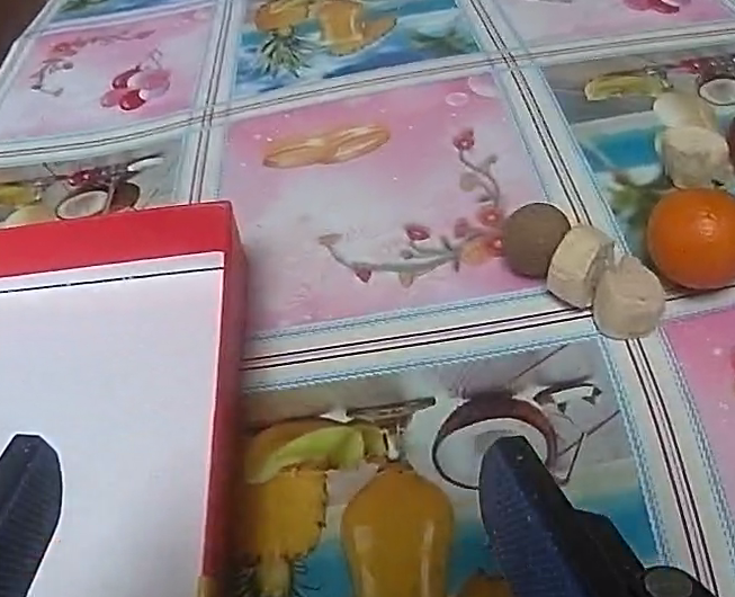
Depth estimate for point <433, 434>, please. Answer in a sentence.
In this image, the depth of point <433, 434> is roughly 18.8 cm.
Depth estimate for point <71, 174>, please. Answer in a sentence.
In this image, the depth of point <71, 174> is roughly 30.4 cm.
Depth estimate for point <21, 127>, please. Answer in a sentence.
In this image, the depth of point <21, 127> is roughly 33.4 cm.
